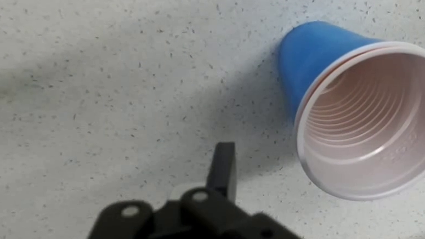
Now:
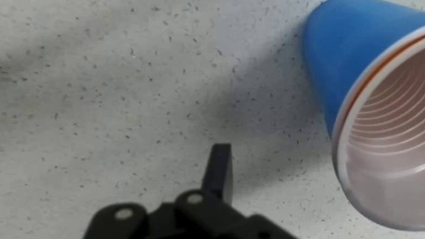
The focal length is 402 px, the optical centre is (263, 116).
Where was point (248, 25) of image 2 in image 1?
[234, 45]
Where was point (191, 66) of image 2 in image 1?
[187, 77]
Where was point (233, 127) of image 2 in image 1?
[221, 129]
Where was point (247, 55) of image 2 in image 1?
[233, 68]
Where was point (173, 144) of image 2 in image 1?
[170, 142]
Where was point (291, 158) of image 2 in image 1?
[269, 156]
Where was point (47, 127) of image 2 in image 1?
[66, 126]
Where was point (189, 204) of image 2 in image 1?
on the gripper
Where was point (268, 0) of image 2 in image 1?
[250, 25]
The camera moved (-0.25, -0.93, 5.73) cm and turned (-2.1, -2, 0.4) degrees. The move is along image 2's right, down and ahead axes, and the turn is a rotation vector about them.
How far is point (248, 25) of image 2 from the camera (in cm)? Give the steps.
In image 1: (234, 45)
Lens distortion: small
Without the rotation = (234, 45) rotated by (2.1, 2, -0.4) degrees = (247, 30)
Shift in y = 30 - 25 = 5 px, too small to triangulate
Depth by eye ≈ 24.3 cm
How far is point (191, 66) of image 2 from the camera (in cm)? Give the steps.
In image 1: (187, 77)
Lens distortion: small
Without the rotation = (187, 77) rotated by (2.1, 2, -0.4) degrees = (201, 63)
Shift in x = 201 - 191 = 10 px
Pixels from centre = 201 - 263 = -62 px
Depth = (focal length · move right - pixels from centre · move ahead) / shift = (402 · (-0.25) - (-62) · 5.73) / 10 = (-100.5 - (-355.26)) / 10 = 254.76 / 10 = 25.5 cm
